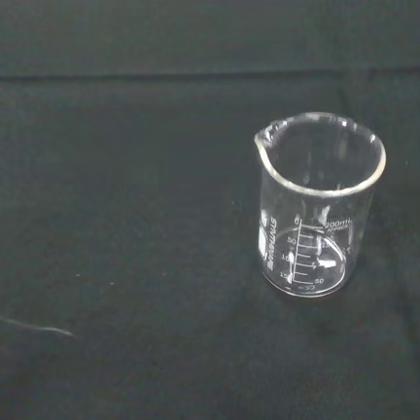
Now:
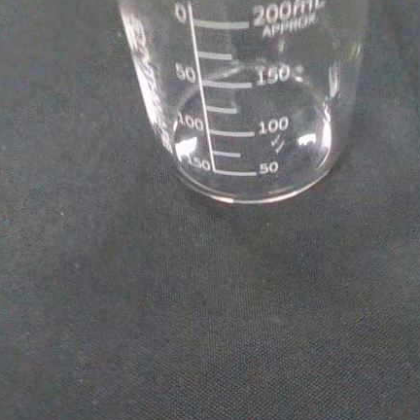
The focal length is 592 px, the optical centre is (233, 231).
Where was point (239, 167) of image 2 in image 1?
[306, 280]
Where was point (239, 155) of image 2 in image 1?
[307, 274]
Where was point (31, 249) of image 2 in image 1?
[200, 311]
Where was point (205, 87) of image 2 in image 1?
[299, 246]
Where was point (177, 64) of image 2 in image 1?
[289, 237]
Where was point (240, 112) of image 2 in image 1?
[311, 257]
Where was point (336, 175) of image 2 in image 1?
[348, 285]
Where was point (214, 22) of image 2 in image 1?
[308, 226]
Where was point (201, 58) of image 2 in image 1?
[300, 236]
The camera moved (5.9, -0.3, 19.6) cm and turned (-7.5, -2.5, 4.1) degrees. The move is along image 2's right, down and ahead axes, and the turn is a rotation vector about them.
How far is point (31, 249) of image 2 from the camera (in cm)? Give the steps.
In image 1: (200, 311)
Lens distortion: small
Without the rotation = (200, 311) rotated by (7.5, 2.5, -4.1) degrees = (229, 234)
Disparity in x = 229 - 31 = 198 px
Pixels from centre = 229 - 233 = -4 px
Depth = (focal length * move right - pixels from centre * move ahead) / disparity = (592 * 5.9 - (-4) * 19.6) / 198 = (3492.8 - (-78.4)) / 198 = 3571.2 / 198 = 18.0 cm
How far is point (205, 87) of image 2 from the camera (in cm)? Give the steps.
In image 1: (299, 246)
Lens distortion: small
Without the rotation = (299, 246) rotated by (7.5, 2.5, -4.1) degrees = (324, 162)
Disparity in x = 324 - 205 = 119 px
Pixels from centre = 324 - 233 = 91 px
Depth = (focal length * move right - pixels from centre * move ahead) / disparity = (592 * 5.9 - 91 * 19.6) / 119 = (3492.8 - 1783.6) / 119 = 1709.2 / 119 = 14.4 cm
